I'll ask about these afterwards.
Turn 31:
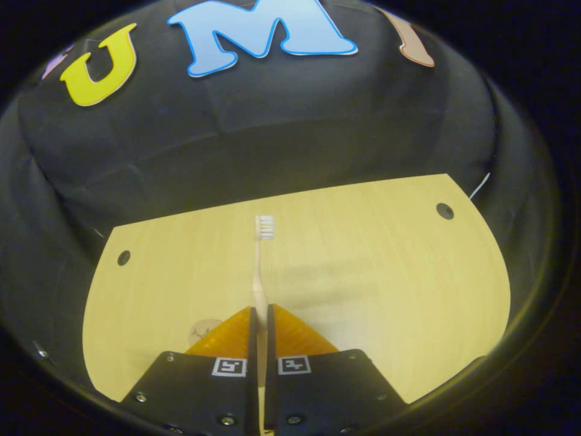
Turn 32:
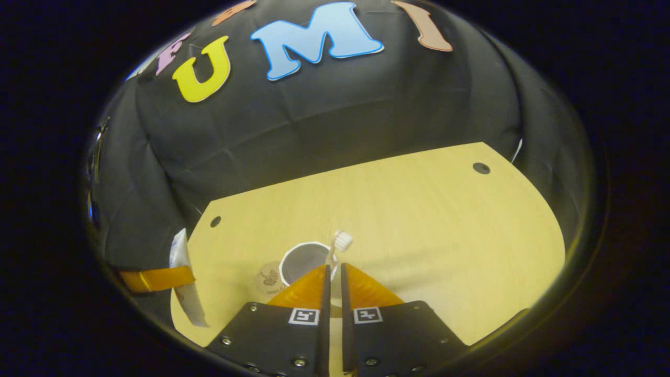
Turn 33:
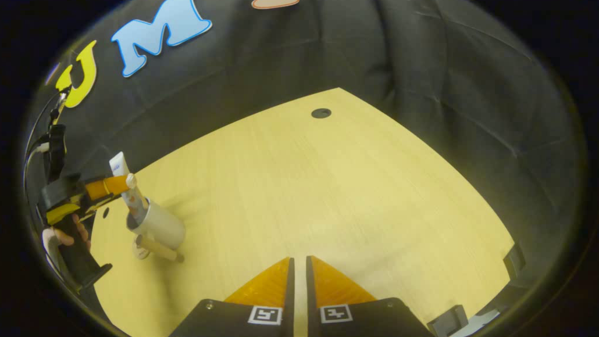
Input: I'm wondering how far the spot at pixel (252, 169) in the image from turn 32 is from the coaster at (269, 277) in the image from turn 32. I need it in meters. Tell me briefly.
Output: Straight line: 0.499 meters.
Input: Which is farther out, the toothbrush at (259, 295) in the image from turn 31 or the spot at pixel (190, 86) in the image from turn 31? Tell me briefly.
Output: The spot at pixel (190, 86) in the image from turn 31 is the farther one.
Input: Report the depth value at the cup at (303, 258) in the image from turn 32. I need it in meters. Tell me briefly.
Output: Looks like 0.221 meters.
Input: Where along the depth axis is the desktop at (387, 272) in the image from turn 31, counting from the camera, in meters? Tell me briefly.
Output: It's roughly 0.313 meters from the lens.
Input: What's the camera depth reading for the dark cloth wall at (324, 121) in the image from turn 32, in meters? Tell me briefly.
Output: It's roughly 0.472 meters from the lens.
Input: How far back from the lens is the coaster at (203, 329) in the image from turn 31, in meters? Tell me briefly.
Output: It's 0.255 meters away.
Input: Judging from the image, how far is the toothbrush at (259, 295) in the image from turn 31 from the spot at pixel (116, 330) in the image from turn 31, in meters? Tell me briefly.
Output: About 0.437 meters, straight-line.
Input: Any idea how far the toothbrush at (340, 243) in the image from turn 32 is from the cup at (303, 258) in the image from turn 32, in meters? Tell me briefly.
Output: approx 0.109 meters
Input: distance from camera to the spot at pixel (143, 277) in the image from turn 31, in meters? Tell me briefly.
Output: Roughly 0.339 meters from the viewpoint.
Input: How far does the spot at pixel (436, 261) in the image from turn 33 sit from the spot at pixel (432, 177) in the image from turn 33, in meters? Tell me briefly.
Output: The distance is about 0.171 meters.
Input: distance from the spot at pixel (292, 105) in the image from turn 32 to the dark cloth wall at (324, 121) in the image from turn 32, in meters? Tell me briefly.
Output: About 0.117 meters apart.
